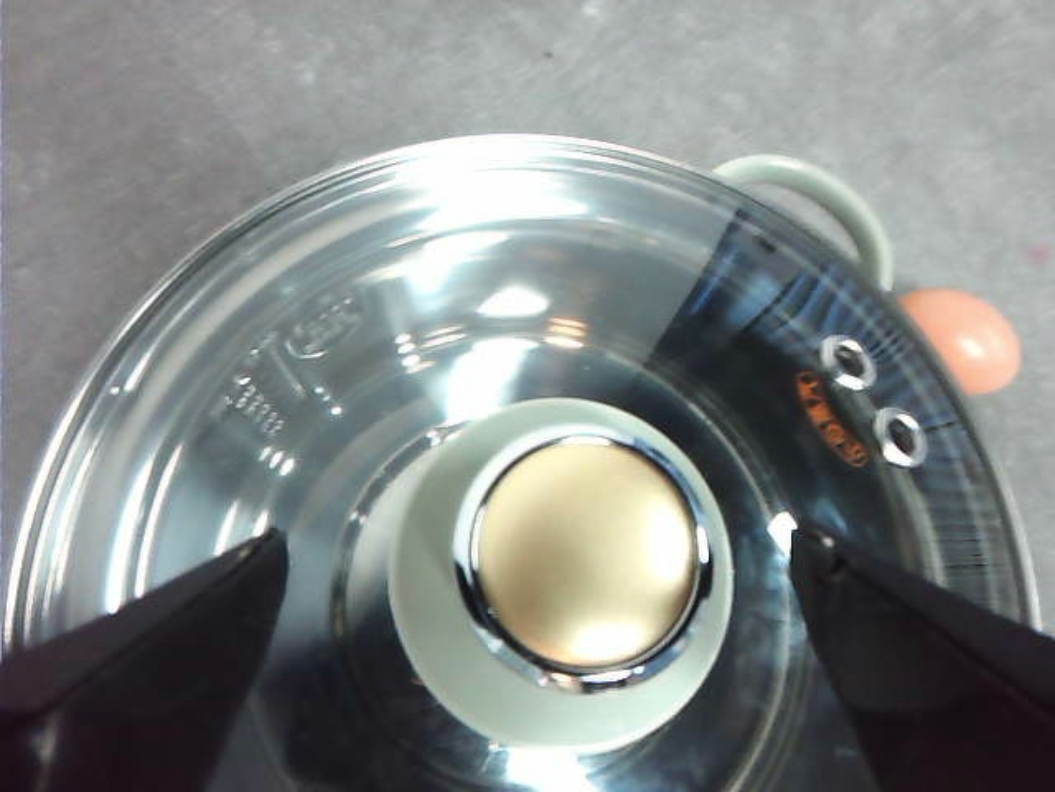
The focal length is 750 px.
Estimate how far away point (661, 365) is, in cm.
25.2
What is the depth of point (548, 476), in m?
0.133
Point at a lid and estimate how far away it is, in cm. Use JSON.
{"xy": [323, 380], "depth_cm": 22.6}
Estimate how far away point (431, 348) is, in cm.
24.0
